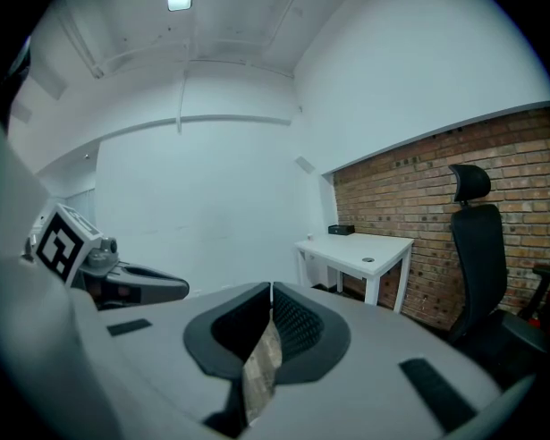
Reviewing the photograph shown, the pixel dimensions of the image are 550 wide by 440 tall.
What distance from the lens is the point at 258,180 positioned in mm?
1300

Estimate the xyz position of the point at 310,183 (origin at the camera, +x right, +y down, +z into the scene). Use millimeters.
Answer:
(408, -414, 1484)

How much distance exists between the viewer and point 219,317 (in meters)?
0.05

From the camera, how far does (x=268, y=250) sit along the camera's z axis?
4.393 feet

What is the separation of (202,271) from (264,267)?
59.8 centimetres

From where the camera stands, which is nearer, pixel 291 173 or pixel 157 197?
pixel 157 197

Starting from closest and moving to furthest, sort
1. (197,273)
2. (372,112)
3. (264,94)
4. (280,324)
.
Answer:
(280,324) < (372,112) < (197,273) < (264,94)

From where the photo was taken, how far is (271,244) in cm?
134.9

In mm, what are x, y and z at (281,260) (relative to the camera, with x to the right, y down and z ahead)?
(66, 429, 1385)

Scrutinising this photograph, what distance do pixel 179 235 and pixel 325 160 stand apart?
1579mm

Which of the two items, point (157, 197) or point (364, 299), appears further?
point (364, 299)

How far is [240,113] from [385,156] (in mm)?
1423

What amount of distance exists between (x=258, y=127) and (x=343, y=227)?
4.501 ft

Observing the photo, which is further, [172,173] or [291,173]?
[291,173]

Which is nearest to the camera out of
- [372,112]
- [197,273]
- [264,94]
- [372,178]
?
[372,112]

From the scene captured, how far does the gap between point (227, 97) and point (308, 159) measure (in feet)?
3.68

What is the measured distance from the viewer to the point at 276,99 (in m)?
1.31

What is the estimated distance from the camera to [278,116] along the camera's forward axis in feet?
4.32

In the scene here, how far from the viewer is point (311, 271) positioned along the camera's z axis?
1518 millimetres

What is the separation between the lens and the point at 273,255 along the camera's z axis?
1.36 meters

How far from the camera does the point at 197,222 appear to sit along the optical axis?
1113 mm

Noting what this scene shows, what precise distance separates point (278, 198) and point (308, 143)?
2.479 feet

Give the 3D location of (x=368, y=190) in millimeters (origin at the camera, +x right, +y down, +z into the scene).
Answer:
(817, -255, 1036)
